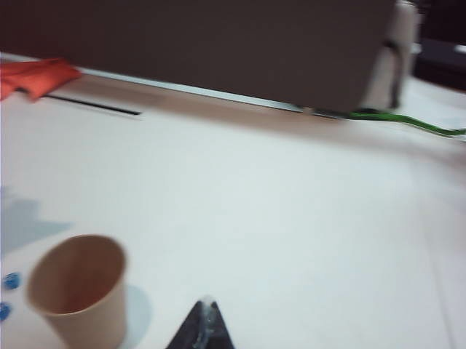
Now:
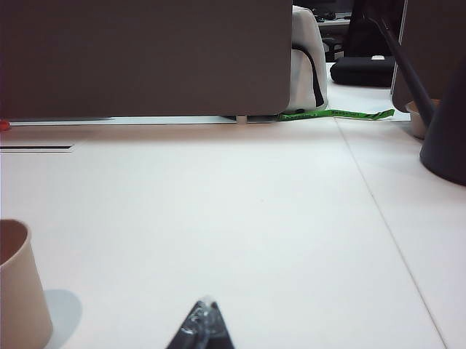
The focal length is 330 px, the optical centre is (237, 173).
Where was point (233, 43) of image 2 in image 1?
[318, 33]
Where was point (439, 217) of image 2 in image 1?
out of view
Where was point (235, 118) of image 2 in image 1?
[301, 108]
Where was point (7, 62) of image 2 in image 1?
[88, 13]
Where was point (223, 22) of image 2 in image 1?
[313, 11]
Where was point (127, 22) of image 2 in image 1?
out of view
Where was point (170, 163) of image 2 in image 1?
[233, 153]
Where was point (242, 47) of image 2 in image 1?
[326, 39]
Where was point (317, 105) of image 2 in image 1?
[390, 106]
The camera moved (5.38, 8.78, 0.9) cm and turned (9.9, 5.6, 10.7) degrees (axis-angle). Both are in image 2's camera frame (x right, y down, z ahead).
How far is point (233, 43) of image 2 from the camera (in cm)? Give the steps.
Same point in image 1: (318, 33)
Lens distortion: small
Corrected for the turn = (318, 33) rotated by (-9.9, -5.6, -10.7) degrees = (261, 89)
Shift in y = 89 - 43 = 46 px
Pixels from centre = 89 - 173 = -84 px
Depth = (focal length * move down - pixels from centre * move ahead) / shift = (330 * 8.78 - (-84) * 0.9) / 46 = (2897.4 - (-75.6)) / 46 = 2973 / 46 = 64.6 cm
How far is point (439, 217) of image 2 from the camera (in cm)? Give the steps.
Same point in image 1: out of view, so can't triangulate
Estimated depth ≈ 39.4 cm
